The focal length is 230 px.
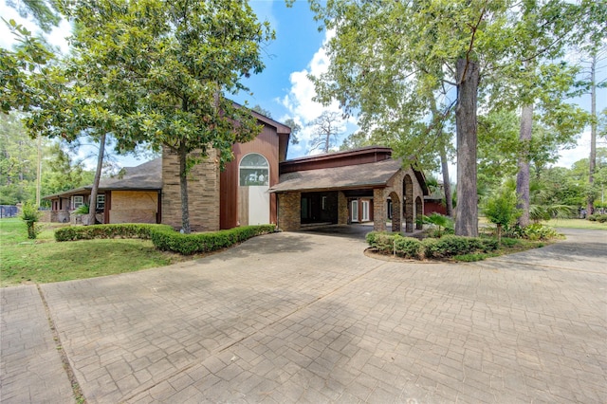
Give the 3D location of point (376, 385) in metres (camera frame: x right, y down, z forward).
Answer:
(0.73, 1.84, 2.31)

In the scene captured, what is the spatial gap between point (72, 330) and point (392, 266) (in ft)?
22.5

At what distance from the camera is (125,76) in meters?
7.67

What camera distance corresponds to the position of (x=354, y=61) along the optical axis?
395 inches

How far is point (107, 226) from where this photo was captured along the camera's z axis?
11.0 meters

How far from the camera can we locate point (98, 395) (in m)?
2.23

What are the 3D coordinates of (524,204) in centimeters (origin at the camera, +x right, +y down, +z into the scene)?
(1175, 13, 1223)

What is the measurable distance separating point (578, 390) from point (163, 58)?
10858mm

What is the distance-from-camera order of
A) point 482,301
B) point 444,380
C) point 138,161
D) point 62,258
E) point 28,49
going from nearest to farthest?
point 444,380, point 482,301, point 28,49, point 62,258, point 138,161

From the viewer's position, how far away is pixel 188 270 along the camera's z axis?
656cm

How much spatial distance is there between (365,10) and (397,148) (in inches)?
232

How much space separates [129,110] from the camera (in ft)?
26.3

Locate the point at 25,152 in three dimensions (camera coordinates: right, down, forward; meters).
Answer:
(-43.04, -7.70, 35.66)

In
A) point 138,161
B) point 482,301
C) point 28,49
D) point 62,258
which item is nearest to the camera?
point 482,301

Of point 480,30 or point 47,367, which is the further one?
point 480,30

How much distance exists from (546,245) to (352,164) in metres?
9.97

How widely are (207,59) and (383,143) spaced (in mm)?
10185

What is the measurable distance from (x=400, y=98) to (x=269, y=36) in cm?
713

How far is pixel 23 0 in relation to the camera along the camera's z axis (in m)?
8.95

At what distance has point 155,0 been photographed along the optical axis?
7469 millimetres

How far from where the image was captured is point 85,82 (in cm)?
820

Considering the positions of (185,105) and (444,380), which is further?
(185,105)

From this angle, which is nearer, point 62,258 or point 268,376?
point 268,376
